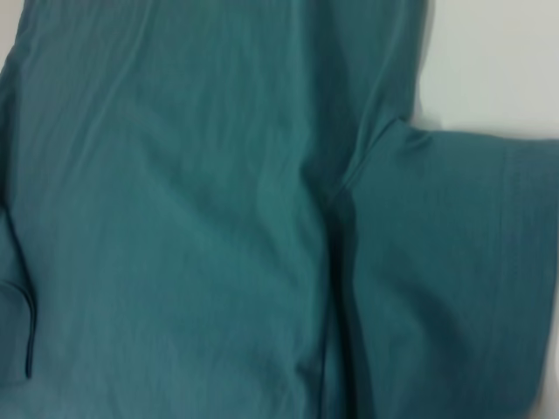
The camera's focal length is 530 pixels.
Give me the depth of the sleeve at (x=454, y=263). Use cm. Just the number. 22.5
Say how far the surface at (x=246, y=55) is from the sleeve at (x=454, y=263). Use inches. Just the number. 7.8
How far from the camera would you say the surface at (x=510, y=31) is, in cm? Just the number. 23.6
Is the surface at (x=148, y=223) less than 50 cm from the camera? Yes.
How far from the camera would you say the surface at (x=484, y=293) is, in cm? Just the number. 21.4
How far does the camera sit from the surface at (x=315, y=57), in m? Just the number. 0.302
